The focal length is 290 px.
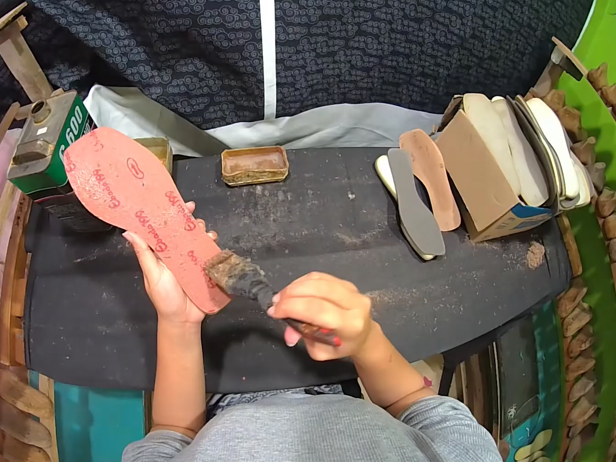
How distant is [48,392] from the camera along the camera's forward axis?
323 millimetres

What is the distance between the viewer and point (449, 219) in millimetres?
592

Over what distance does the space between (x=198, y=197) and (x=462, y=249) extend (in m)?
0.57

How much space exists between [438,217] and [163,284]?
0.57 meters

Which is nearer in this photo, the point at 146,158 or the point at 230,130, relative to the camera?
the point at 146,158

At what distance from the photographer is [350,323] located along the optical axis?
21.6 cm

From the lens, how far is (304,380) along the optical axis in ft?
1.39

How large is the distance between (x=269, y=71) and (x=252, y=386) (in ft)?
2.05

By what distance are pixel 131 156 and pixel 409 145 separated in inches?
23.19

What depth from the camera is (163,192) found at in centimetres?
26.1

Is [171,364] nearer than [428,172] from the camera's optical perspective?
Yes

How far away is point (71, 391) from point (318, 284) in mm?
827

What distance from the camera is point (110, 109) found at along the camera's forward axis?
54.9 cm

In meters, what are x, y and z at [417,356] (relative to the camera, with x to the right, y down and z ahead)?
(0.211, 0.227, 0.464)

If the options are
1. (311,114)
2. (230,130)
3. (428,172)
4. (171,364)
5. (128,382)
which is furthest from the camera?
(311,114)

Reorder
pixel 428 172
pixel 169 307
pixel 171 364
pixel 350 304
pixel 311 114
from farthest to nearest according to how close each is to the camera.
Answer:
pixel 311 114, pixel 428 172, pixel 171 364, pixel 169 307, pixel 350 304

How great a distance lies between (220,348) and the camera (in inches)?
16.71

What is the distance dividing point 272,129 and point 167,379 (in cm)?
64.4

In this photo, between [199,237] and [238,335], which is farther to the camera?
[238,335]

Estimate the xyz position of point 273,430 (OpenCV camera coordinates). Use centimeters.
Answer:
(-2.5, 19.5, 22.8)

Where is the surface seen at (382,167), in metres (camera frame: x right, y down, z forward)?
(0.166, -0.137, 0.597)

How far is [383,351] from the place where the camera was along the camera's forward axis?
0.29 metres

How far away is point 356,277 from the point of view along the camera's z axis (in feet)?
1.67
